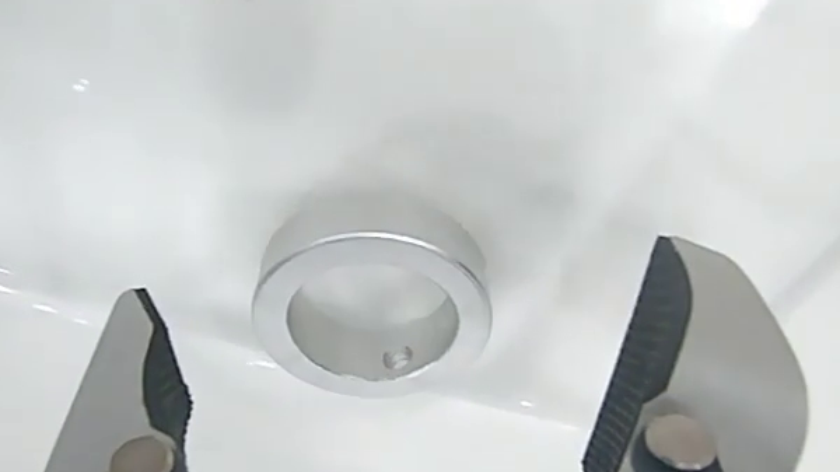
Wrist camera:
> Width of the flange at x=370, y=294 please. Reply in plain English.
The span of the flange at x=370, y=294 from edge to edge is 5.3 cm.
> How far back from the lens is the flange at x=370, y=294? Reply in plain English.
In this image, the depth of the flange at x=370, y=294 is roughly 16.7 cm.
